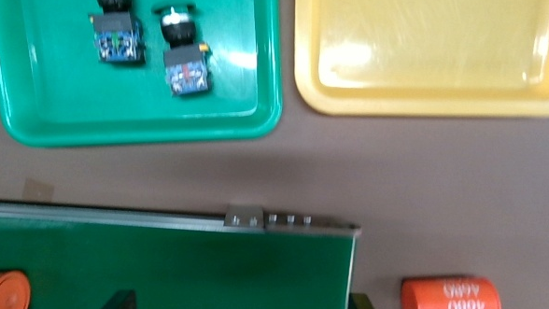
With x right, y down, z forward as the camera axes, give the position of the cylinder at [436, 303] relative to the gripper's fingertips in centimeters. -> [17.2, 6.9, 18.3]
